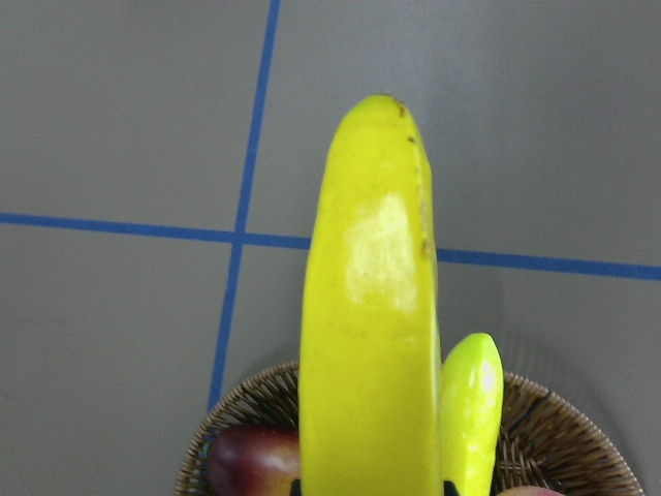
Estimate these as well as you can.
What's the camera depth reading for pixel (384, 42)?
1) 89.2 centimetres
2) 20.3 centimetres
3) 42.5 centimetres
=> 3
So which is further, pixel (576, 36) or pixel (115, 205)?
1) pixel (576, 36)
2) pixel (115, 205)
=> 2
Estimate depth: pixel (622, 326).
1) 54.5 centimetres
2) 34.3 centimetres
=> 2
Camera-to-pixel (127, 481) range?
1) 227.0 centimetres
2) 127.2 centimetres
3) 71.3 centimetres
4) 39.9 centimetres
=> 4
